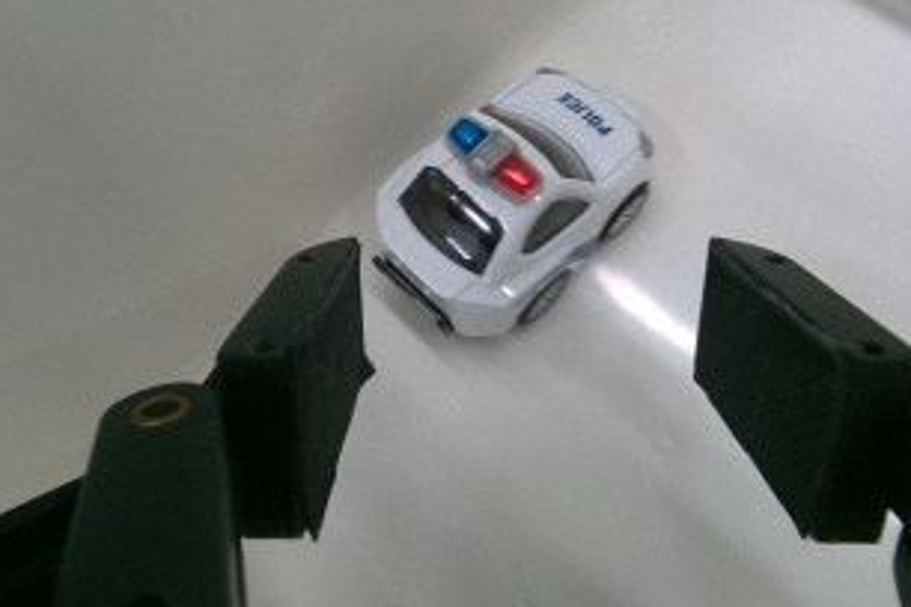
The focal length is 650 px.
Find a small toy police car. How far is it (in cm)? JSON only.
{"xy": [510, 197], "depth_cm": 12.4}
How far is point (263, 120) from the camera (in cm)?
12.5
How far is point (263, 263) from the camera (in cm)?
15.1
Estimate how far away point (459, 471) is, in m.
0.144
